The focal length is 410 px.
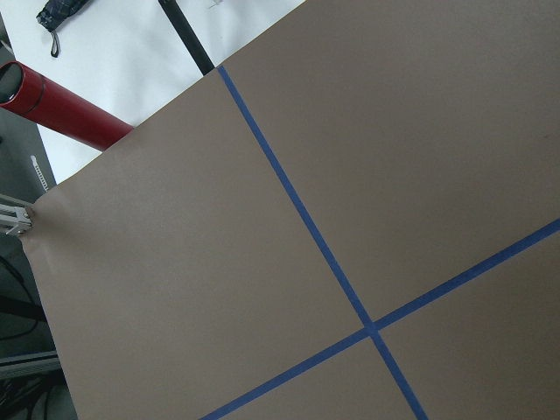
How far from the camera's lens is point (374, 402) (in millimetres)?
424

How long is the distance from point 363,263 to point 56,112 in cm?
46.1

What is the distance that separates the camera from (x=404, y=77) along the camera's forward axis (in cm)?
48.0

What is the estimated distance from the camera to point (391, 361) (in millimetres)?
427

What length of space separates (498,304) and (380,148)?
20.7 centimetres

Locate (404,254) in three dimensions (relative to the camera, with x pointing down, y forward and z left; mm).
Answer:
(45, 443, -135)

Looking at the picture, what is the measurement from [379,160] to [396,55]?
13.2 cm

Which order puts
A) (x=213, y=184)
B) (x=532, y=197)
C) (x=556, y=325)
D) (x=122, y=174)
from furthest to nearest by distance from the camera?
(x=122, y=174) → (x=213, y=184) → (x=532, y=197) → (x=556, y=325)

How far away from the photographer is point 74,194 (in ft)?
2.004

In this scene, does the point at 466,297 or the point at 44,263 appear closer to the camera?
the point at 466,297

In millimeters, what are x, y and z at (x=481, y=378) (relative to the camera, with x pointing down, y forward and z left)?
(163, 397, -197)

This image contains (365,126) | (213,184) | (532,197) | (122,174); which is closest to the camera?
(532,197)

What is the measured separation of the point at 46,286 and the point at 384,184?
19.67 inches

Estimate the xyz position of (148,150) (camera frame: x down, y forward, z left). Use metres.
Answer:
(-0.088, 0.582, 0.189)

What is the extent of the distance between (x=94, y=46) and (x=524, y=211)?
79.1 centimetres

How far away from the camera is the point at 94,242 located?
1.911ft

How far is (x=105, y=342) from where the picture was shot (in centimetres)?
54.5

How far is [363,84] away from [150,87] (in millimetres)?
409

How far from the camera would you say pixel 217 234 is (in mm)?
521

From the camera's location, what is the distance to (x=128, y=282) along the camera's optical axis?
552 mm

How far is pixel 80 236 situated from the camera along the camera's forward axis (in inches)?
23.33

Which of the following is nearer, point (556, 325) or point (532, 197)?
point (556, 325)

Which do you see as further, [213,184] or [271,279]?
[213,184]
